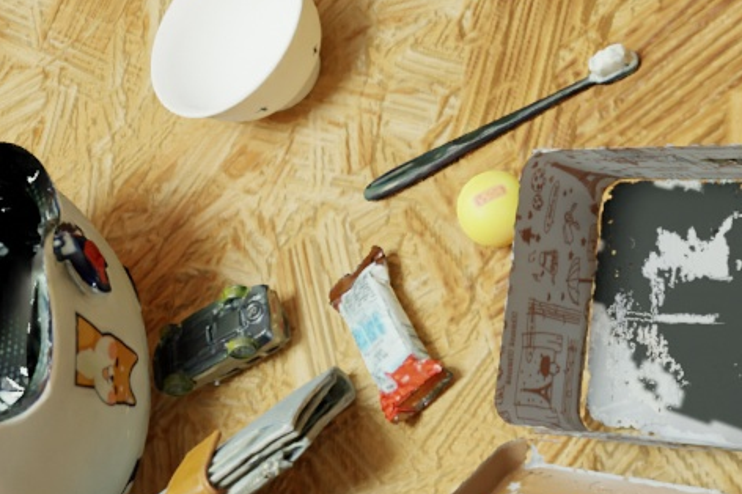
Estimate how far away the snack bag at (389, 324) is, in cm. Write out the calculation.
Endpoints: (350, 273), (423, 409)
Real span ≈ 8.3 cm
Span in the image = √((423 - 350)² + (409 - 273)²) = 154 px
Focal length ≈ 1440 px
Depth = focal length · real span / span in the image = 1440 · 8.3 / 154 = 77.6 cm
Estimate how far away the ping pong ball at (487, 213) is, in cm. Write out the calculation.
Endpoints: (490, 169), (489, 248)
Real span ≈ 4.1 cm
Span in the image = √((490 - 489)² + (248 - 169)²) = 79 px
Depth = focal length · real span / span in the image = 1440 · 4.1 / 79 = 74.7 cm
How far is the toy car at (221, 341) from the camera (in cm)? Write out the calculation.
Endpoints: (154, 376), (279, 304)
Real span ≈ 8.3 cm
Span in the image = √((279 - 154)² + (376 - 304)²) = 144 px
Depth = focal length · real span / span in the image = 1440 · 8.3 / 144 = 83.0 cm
